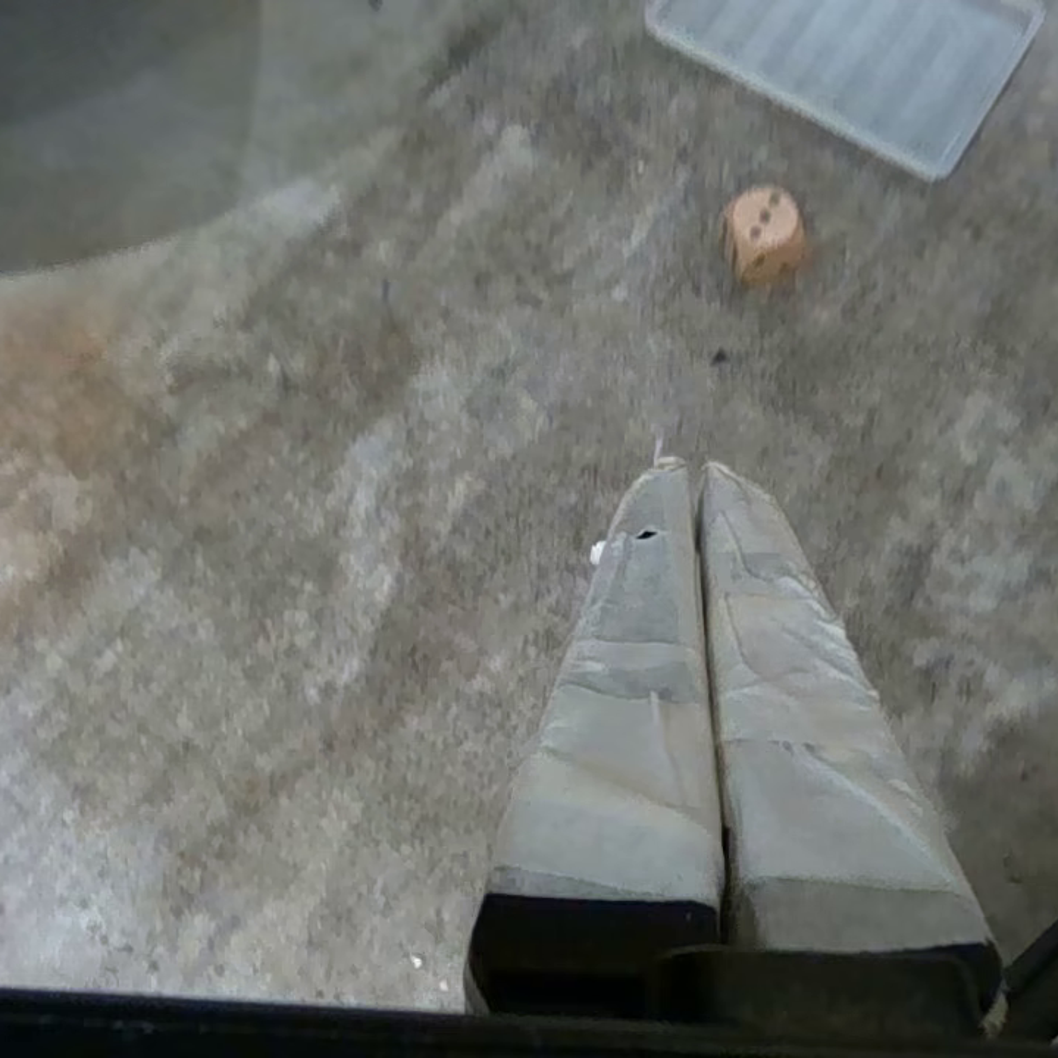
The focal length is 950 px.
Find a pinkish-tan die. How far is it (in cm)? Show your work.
Position in the image: (763, 237)
Edge pixels: (760, 188), (770, 281)
Span in pixels = sqrt((770 - 760)^2 + (281 - 188)^2) = 94 px
Actual span: about 6.5 cm
Distance from the camera = focal length * actual span / span in pixels = 950 * 6.5 / 94 = 65.7 cm
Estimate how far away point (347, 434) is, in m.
0.685
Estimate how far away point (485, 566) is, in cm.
66.1
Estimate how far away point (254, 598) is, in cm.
65.8
